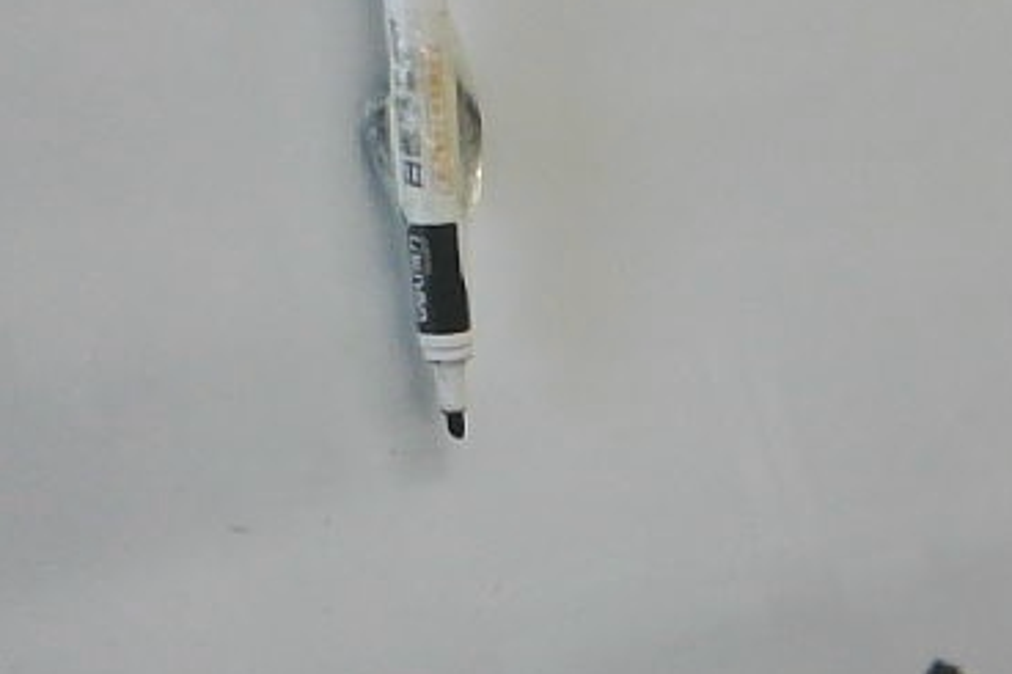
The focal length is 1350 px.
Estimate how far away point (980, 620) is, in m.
0.445
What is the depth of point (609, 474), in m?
0.395
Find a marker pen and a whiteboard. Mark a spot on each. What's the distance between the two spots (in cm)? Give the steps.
Marker pen: at (427, 166), depth: about 33.0 cm
Whiteboard: at (983, 281), depth: about 40.1 cm
Offset in the image plane: about 15.6 cm
Depth offset = 40.1 - 33.0 = 7.1 cm
Distance = sqrt(offset in the image plane^2 + depth offset^2) = sqrt(15.6^2 + 7.1^2) = 17.1 cm
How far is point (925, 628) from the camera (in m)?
0.441
